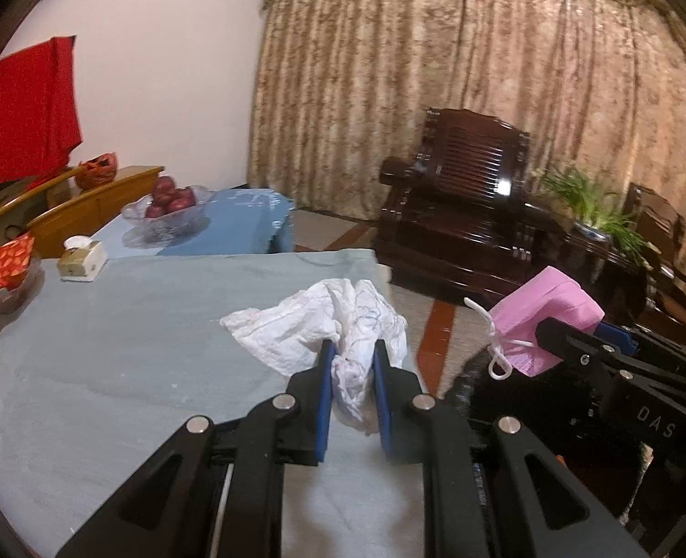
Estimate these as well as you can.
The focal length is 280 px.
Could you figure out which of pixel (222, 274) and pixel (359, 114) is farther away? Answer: Pixel (359, 114)
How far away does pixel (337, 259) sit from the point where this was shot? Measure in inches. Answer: 20.6 in
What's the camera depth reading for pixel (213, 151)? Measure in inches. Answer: 76.8 in
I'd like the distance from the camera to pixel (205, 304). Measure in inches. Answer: 16.1 in
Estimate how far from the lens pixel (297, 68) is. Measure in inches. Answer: 72.6 in
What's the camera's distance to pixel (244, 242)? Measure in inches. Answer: 25.0 in
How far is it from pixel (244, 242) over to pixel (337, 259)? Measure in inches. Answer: 9.9 in
